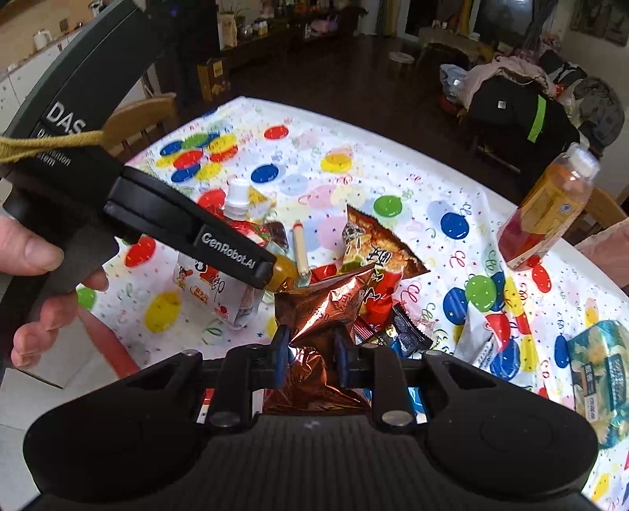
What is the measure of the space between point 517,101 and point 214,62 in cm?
207.6

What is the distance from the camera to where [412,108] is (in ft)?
6.398

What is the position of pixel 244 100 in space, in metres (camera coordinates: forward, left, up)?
(0.541, 0.141, 0.340)

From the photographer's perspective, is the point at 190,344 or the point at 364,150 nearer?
the point at 190,344

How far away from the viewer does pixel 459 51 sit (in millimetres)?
2150

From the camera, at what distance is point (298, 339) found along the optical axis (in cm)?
13.1

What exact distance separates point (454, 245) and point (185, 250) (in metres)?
0.336

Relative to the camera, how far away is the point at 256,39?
6.914 feet

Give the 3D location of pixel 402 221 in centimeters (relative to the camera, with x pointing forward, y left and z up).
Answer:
(36.6, -11.7, 5.2)

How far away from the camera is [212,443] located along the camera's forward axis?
0.154ft

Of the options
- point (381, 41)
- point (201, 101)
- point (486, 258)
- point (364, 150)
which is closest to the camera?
point (486, 258)

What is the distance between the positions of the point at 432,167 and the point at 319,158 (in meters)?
0.186

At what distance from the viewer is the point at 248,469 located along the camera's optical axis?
4.1cm

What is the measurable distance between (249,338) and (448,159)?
1.747 meters

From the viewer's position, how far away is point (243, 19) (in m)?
2.045

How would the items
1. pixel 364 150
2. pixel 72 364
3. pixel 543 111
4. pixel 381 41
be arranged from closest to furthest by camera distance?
pixel 72 364 → pixel 364 150 → pixel 543 111 → pixel 381 41

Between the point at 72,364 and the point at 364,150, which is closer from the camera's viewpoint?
the point at 72,364

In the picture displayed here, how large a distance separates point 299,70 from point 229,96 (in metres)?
0.779

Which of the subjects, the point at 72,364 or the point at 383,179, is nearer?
the point at 72,364

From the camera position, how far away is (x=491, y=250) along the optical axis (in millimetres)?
329

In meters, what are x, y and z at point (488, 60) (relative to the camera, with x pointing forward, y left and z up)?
(2.355, -2.064, 2.345)

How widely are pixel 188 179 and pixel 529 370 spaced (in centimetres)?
51.2

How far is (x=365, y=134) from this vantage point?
475 millimetres
